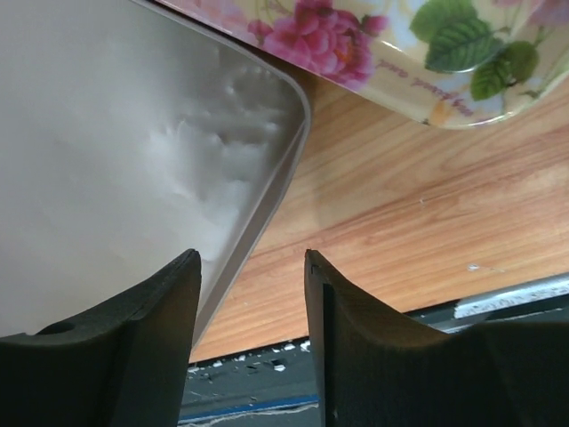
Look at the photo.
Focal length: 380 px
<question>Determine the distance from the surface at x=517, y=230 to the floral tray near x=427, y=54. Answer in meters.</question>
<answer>0.084m</answer>
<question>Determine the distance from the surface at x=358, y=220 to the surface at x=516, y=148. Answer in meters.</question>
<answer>0.060m</answer>
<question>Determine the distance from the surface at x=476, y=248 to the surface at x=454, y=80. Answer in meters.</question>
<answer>0.079m</answer>
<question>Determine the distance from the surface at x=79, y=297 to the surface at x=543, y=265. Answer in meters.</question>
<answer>0.236m</answer>
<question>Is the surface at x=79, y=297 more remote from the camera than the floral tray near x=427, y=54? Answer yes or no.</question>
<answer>yes</answer>
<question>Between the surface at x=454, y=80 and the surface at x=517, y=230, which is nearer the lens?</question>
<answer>the surface at x=454, y=80</answer>
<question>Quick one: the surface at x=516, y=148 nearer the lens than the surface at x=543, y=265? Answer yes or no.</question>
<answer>yes</answer>
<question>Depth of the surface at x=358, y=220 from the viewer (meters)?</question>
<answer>0.158m</answer>
